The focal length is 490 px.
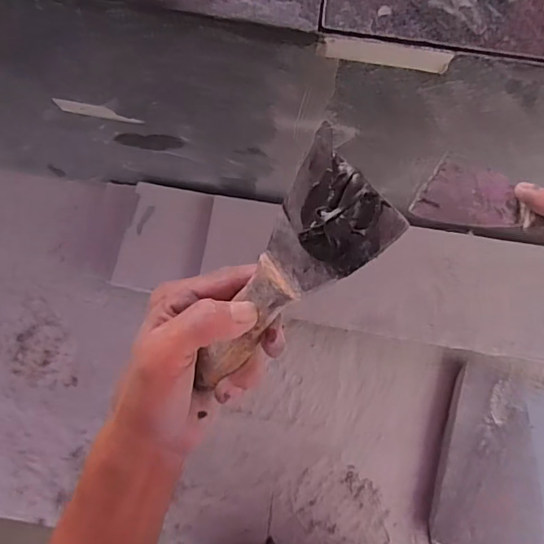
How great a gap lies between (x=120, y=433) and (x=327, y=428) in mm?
437

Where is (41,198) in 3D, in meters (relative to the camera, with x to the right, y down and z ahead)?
(-0.354, -0.115, 0.723)

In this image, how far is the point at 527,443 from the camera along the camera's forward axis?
0.696m

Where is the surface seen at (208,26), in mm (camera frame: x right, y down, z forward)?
(-50, -193, 352)

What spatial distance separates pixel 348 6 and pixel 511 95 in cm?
15.8

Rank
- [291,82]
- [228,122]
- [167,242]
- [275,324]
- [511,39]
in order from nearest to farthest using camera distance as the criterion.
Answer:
[275,324], [511,39], [291,82], [228,122], [167,242]

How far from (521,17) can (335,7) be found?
14.7 cm

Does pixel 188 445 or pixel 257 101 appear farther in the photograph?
pixel 257 101

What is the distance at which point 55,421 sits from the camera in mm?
680

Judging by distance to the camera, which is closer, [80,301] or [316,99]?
[316,99]

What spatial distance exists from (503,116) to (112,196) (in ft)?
1.719

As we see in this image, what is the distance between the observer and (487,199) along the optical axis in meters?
0.332

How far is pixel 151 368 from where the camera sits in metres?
0.275

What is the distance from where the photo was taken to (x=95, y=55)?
408mm

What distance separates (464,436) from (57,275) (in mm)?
597

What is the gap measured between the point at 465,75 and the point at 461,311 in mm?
363

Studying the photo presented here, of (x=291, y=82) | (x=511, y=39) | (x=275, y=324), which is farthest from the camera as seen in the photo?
(x=291, y=82)

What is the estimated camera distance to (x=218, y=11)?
342 mm

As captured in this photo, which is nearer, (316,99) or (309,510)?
(316,99)

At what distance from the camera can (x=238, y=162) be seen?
58.7 centimetres

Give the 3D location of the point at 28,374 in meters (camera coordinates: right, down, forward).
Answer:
(-0.337, 0.136, 0.694)

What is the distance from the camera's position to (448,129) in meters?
0.460

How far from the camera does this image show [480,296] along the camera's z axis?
0.670m
